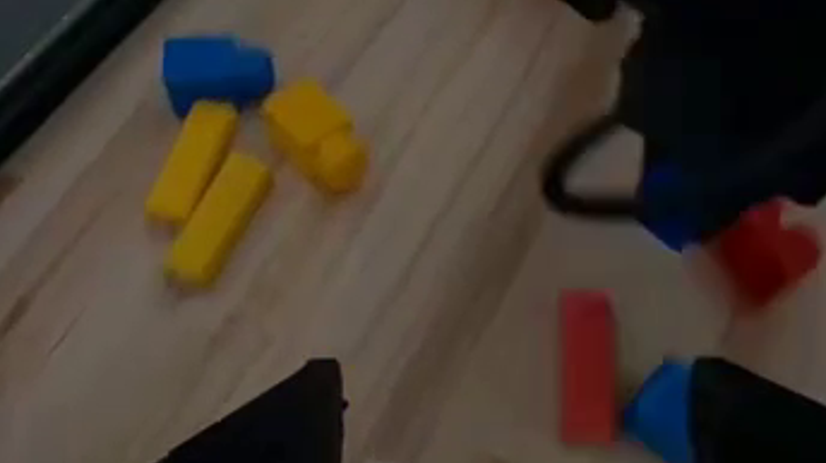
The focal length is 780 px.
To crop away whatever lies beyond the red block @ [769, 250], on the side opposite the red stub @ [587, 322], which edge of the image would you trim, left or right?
Right.
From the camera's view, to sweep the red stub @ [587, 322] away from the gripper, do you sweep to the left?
No.
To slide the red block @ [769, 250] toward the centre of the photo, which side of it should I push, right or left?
Right.
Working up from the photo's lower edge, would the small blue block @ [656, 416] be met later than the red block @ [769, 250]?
No.
